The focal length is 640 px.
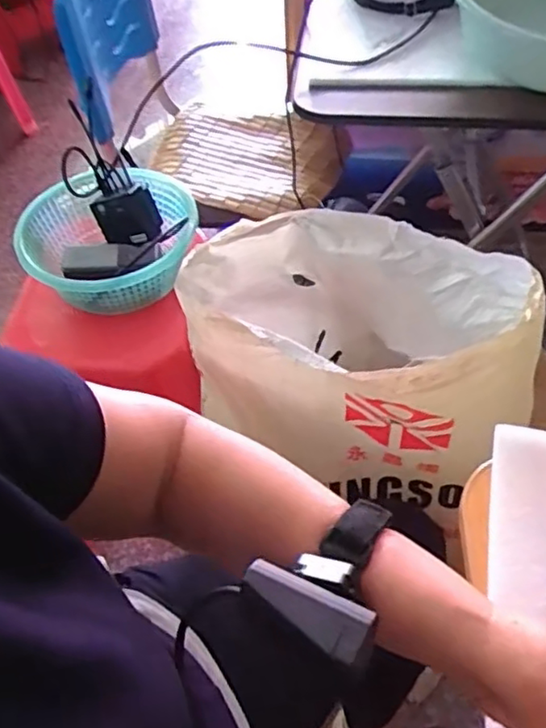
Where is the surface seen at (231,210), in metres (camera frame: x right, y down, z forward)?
(-0.073, -0.273, 1.144)

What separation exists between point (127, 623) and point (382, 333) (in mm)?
723

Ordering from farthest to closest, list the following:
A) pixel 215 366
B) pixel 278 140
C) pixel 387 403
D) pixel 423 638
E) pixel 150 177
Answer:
1. pixel 278 140
2. pixel 150 177
3. pixel 215 366
4. pixel 387 403
5. pixel 423 638

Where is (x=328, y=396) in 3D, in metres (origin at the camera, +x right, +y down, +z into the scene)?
(0.060, 0.035, 0.690)

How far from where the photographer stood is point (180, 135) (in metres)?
1.29

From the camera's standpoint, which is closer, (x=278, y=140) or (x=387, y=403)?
(x=387, y=403)

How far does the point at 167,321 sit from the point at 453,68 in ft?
1.61

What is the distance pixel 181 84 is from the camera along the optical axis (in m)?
2.30

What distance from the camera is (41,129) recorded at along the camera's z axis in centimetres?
224.4

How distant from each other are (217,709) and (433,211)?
4.538 ft

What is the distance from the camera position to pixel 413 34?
0.90 m

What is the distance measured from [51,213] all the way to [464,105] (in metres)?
0.58

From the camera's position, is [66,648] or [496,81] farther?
[496,81]

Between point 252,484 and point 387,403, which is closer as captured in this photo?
point 252,484

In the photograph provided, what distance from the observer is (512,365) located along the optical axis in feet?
2.09

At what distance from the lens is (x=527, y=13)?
3.093ft

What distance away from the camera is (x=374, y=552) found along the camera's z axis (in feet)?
1.12

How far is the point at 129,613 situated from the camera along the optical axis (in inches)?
11.53

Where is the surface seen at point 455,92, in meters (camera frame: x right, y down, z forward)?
(0.228, -0.340, 0.807)

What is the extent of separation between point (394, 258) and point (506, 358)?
0.23 m

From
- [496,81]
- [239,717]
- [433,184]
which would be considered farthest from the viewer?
[433,184]

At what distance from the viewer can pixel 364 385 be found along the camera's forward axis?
2.012 feet

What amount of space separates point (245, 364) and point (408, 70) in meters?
0.46
